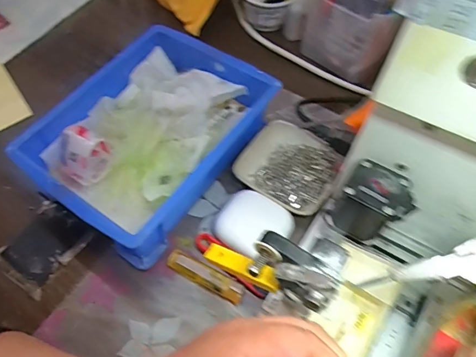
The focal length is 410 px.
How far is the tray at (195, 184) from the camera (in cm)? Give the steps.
Endpoints: (212, 46), (76, 216)
True size ≈ 24.1 cm
Size in pixels = sqrt((212 - 76)^2 + (216 - 46)^2) = 218 px
Depth = focal length * true size / size in pixels = 410 * 24.1 / 218 = 45.3 cm
